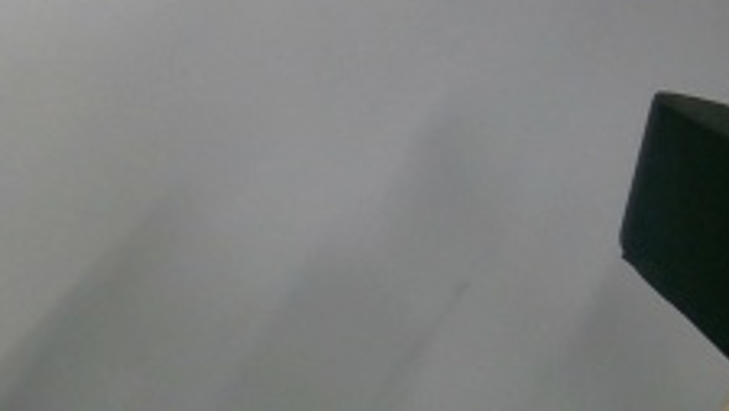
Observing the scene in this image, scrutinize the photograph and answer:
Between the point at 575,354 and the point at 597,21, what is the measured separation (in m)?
0.078

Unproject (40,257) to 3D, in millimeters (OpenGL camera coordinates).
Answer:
(-60, -10, -123)

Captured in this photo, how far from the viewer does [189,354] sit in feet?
0.398

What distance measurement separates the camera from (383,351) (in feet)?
0.418

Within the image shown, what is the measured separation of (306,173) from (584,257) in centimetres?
5.4

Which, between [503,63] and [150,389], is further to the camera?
[503,63]

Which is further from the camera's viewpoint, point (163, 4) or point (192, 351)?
point (163, 4)

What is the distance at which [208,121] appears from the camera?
5.54 inches

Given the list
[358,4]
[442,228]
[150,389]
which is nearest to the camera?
[150,389]

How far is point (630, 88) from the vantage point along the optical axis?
161mm

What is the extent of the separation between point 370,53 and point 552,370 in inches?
2.84

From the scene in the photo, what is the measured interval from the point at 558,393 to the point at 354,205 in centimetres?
4.7

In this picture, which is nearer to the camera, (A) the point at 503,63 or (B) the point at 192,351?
(B) the point at 192,351

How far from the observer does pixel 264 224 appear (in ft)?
0.438

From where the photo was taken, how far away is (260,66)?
5.85 inches

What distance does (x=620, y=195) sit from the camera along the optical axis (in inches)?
5.87

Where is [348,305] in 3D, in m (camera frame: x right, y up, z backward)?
(-0.004, -0.018, -0.130)

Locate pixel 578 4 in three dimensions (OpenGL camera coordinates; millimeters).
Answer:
(49, 47, -169)

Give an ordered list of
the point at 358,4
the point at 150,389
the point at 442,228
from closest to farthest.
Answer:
the point at 150,389 < the point at 442,228 < the point at 358,4

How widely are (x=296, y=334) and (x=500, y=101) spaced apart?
0.067 meters

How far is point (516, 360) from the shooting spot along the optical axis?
0.131m

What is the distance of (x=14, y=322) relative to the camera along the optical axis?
11.8 centimetres

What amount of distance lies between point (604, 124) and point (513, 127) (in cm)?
1.9
